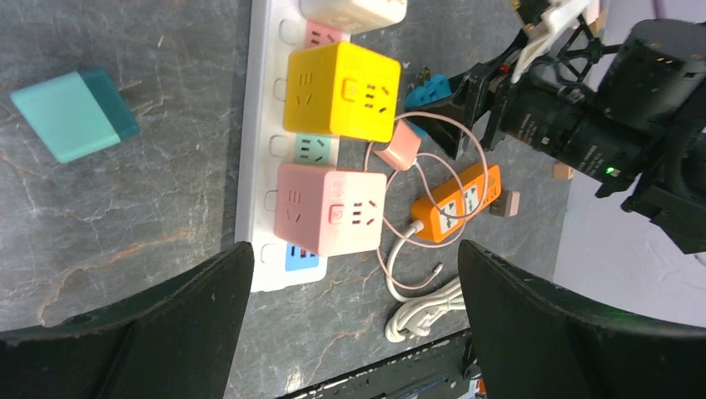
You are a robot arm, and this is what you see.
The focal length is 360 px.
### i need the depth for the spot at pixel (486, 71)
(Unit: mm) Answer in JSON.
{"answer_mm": 292}

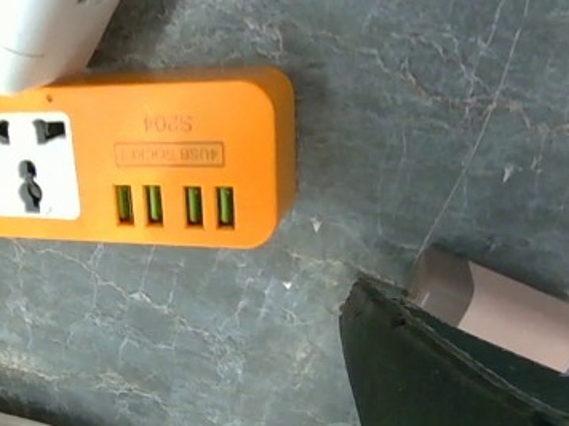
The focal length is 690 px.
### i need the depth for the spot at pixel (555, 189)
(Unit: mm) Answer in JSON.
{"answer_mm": 216}

